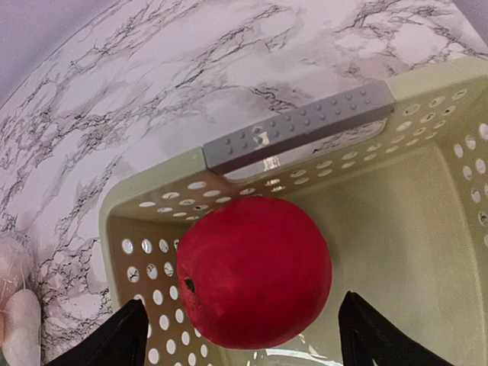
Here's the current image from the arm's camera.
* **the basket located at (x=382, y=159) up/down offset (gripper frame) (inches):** 1.3 up
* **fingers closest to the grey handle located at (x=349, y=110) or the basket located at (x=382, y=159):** grey handle
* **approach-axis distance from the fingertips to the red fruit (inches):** 0.6
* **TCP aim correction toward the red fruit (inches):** 0.2 to the right, 0.4 up
